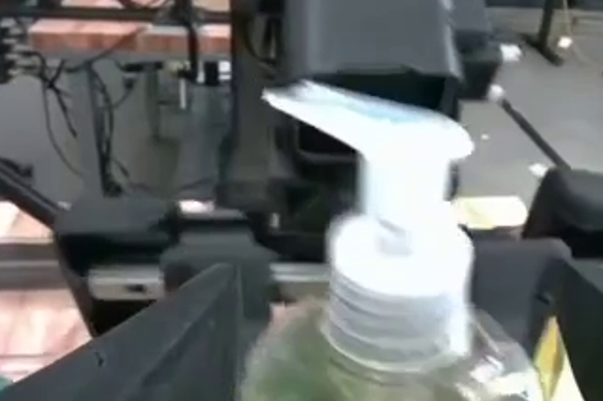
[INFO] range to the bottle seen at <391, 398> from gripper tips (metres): 0.02
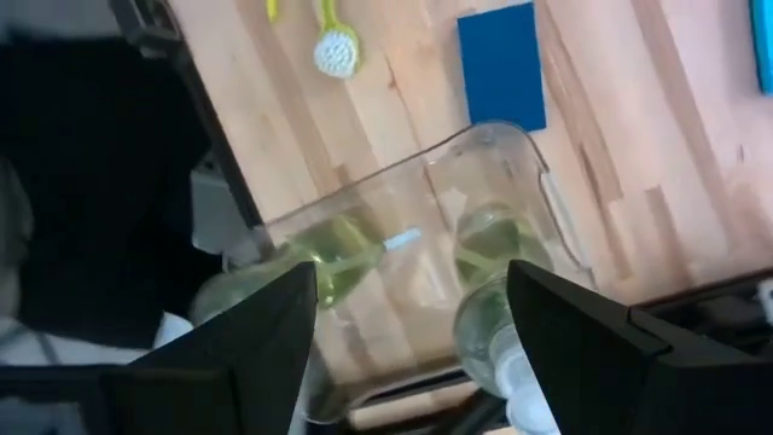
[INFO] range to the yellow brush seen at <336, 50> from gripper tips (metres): 0.29
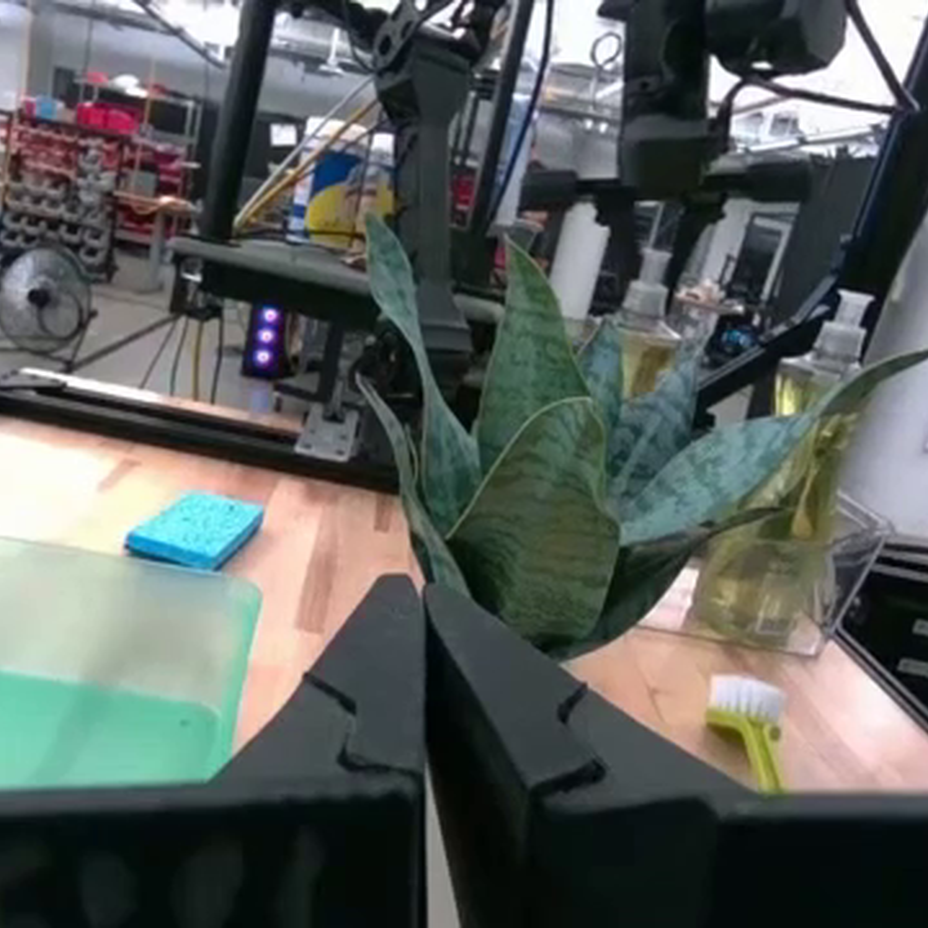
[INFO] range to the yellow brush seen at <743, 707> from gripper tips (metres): 0.42
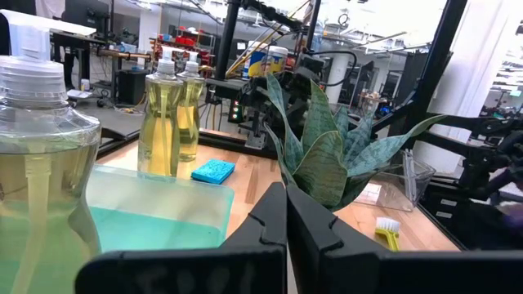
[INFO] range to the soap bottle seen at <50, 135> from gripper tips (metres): 0.14
